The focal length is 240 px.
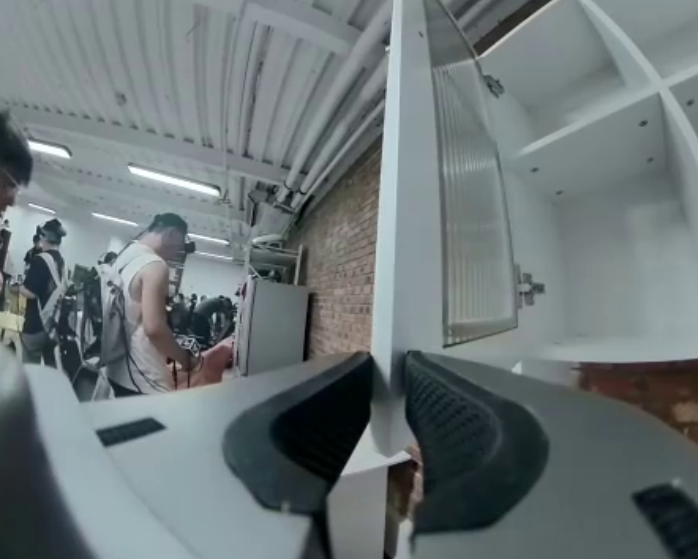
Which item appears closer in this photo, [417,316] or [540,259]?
[417,316]

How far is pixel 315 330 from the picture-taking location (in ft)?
7.263

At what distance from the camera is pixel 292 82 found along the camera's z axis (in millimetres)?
1490

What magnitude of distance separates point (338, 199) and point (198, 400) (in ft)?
7.110

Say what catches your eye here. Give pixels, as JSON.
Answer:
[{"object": "cabinet door", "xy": [422, 153]}, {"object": "white shelving", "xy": [667, 138]}]

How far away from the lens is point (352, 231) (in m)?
1.707

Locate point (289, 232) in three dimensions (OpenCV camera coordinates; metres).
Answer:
(-1.038, -0.787, 4.084)

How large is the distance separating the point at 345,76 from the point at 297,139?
133.7 cm

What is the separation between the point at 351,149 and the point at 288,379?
2048 millimetres

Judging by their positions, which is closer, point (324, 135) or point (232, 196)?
point (324, 135)

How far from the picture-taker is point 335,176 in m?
2.240

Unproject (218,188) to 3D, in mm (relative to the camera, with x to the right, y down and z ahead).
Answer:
(-1699, -1096, 2779)

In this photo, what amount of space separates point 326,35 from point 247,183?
2.733 meters

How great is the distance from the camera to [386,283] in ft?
0.377

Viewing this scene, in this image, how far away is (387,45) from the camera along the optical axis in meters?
1.064

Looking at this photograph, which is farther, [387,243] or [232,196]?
[232,196]

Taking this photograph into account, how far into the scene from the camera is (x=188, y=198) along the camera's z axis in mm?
3610

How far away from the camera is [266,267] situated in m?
2.991
